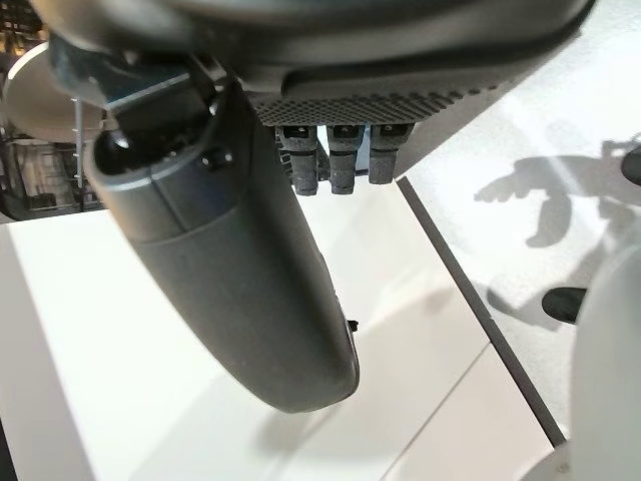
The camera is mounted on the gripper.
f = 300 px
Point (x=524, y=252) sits 733 mm from the camera.
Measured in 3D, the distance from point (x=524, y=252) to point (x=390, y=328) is 414 mm.
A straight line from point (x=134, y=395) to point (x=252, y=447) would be 136 mm long.
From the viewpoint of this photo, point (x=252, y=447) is 337 mm away.
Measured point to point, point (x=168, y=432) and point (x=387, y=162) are 319 mm apart.
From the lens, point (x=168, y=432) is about 300 mm away.
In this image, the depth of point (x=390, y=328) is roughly 571 mm.
